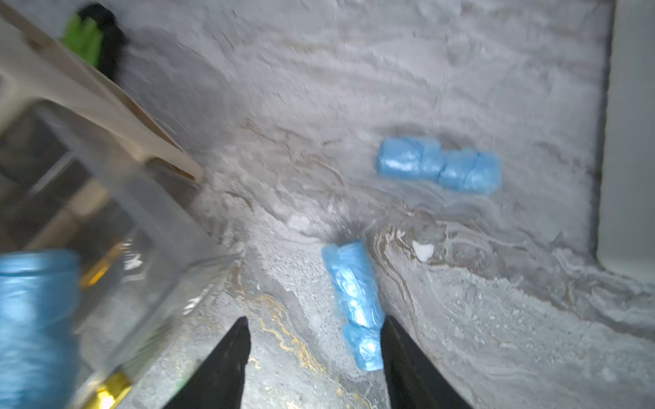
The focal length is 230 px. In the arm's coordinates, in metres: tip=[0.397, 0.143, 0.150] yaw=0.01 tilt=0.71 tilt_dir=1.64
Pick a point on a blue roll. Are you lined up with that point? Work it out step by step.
Blue roll: at (357, 304)
Going straight down, the gripper lands at: (325, 289)
Error right in the image ≈ 0.028 m
Error up in the image ≈ -0.007 m
Image right, in the arm's axes = (cos(yaw), sin(yaw)) = (cos(0.01), sin(0.01)) = (1.000, 0.010)
Image up, in the arm's axes = (-sin(yaw), cos(yaw)) = (-0.010, 1.000)
Move = error right × image right + error up × image up = 0.028 × (1.000, 0.010) + (-0.007) × (-0.010, 1.000) = (0.028, -0.007) m
Goal = tip + move = (0.397, 0.143) + (0.028, -0.007) = (0.425, 0.136) m
Length of the move = √(0.028² + (-0.007)²) = 0.029 m
Lined up (within 0.02 m)? 0.029 ≥ 0.02, so no
